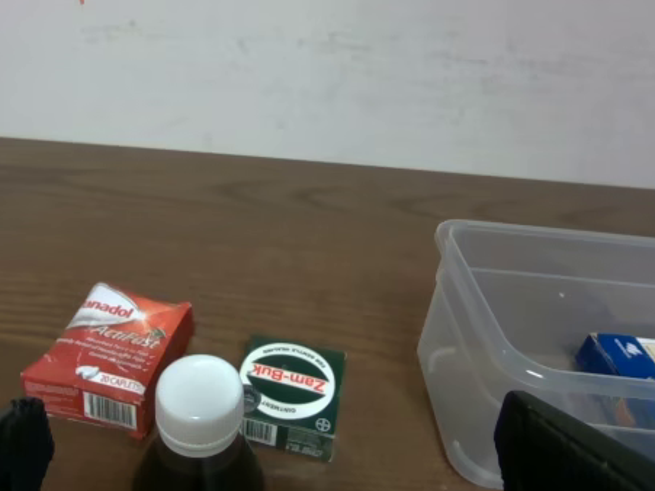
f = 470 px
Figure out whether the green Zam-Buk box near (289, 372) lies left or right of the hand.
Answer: right
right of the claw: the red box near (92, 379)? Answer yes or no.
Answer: no
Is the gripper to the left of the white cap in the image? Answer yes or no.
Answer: no
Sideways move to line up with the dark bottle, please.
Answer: 0.8 in to the left
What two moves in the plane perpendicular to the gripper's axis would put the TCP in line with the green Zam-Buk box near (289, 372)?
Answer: 0.7 in to the right, 4.5 in down
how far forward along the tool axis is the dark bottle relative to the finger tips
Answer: around 1.7 in
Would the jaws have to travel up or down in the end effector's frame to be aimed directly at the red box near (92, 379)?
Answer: down
